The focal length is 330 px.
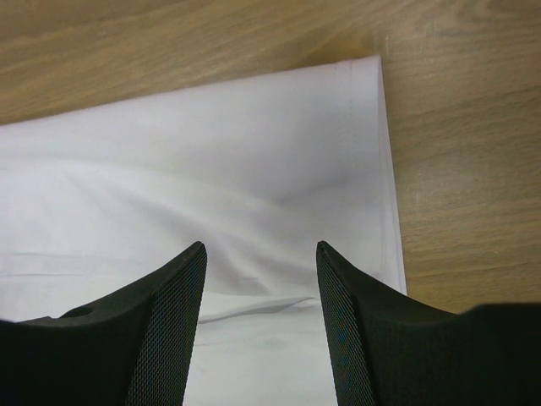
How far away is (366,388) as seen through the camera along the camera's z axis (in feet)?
0.236

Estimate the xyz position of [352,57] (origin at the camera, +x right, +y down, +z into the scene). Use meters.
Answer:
(0.038, -0.069, 0.155)

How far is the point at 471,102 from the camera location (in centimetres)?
14.9

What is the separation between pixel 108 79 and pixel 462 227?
0.207m

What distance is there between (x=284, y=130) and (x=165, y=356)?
119 millimetres

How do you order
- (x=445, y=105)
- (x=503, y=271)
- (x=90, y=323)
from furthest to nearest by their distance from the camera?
(x=503, y=271), (x=445, y=105), (x=90, y=323)

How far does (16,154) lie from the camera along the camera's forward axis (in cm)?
21.1

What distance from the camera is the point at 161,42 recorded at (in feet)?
0.560

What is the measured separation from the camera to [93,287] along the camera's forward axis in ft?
0.791

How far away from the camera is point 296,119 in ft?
0.554

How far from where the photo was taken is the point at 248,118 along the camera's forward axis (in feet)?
0.570

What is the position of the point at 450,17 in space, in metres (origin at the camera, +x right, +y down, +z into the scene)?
(0.076, -0.080, 0.140)

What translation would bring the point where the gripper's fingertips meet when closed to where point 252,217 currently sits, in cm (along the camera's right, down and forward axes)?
(-0.6, -1.2, 4.4)

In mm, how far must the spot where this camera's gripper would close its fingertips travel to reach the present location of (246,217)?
47

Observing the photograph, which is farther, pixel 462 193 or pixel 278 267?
pixel 278 267

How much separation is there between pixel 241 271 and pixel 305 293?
42 millimetres

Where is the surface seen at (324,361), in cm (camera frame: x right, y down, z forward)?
(3.4, 10.3, 21.7)

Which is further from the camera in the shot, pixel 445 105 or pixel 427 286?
pixel 427 286

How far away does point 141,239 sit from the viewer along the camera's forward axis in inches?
8.49

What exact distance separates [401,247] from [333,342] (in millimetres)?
89

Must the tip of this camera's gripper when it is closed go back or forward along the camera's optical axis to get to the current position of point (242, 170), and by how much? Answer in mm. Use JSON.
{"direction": "forward", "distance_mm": 36}

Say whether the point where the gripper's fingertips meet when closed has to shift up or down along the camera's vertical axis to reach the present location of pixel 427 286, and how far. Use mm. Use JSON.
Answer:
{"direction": "down", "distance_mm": 26}

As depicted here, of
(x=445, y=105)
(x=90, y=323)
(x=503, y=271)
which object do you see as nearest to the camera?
(x=90, y=323)

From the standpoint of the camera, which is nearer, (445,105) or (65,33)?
(445,105)

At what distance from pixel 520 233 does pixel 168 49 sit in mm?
202

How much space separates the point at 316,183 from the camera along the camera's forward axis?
179 mm

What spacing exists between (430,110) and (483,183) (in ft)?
0.147
